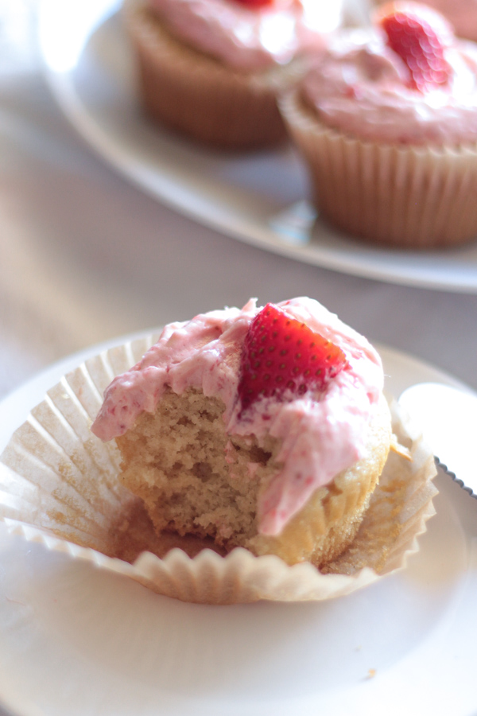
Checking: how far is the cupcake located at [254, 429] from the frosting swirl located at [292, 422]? roughly 1.0 cm
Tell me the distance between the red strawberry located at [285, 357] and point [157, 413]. roughly 3.5 cm
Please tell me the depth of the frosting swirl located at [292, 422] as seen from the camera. roughly 23.6 cm
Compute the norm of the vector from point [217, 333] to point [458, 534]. roughly 7.3 cm
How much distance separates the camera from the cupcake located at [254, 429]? roughly 24.2 cm
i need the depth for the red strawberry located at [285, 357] roughly 24.2 cm
